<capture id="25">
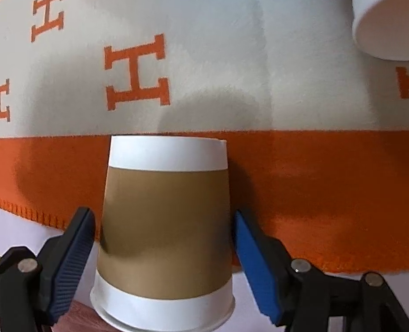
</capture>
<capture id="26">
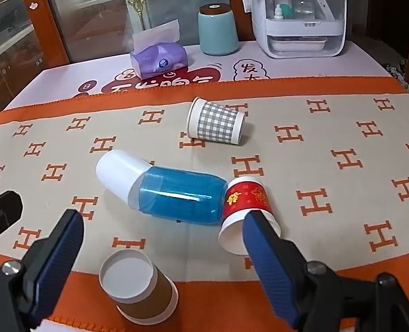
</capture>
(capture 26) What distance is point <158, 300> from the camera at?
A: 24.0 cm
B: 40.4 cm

A

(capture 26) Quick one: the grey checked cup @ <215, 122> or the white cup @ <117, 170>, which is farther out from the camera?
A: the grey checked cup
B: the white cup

A

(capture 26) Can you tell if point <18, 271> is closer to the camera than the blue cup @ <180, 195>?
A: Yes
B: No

A

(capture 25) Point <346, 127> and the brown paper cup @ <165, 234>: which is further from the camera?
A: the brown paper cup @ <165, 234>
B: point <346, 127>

B

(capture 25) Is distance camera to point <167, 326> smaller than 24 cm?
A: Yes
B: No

A

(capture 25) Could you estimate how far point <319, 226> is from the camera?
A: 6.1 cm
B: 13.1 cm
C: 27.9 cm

B

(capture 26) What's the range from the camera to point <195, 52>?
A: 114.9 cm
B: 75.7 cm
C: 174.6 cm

B

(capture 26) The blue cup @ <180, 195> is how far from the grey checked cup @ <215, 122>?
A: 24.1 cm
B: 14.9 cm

B

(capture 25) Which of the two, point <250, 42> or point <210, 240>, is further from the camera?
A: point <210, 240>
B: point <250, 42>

B

